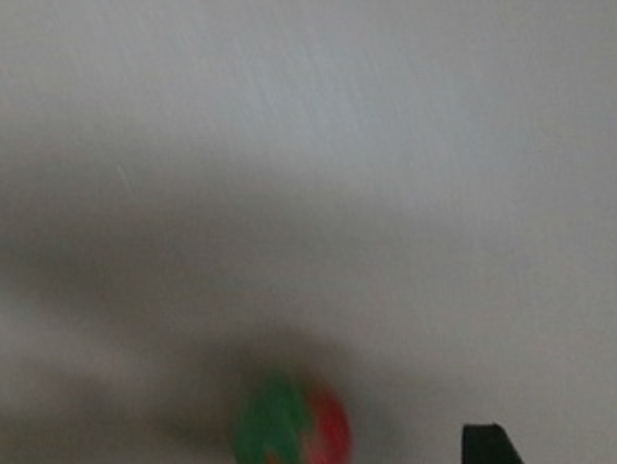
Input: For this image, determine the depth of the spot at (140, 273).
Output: 22.5 cm.
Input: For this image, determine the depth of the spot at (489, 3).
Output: 22.3 cm.
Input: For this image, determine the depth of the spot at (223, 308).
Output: 22.8 cm.
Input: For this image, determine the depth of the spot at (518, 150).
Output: 23.1 cm.
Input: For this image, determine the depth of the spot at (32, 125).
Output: 21.7 cm.
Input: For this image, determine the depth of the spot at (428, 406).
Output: 23.6 cm.
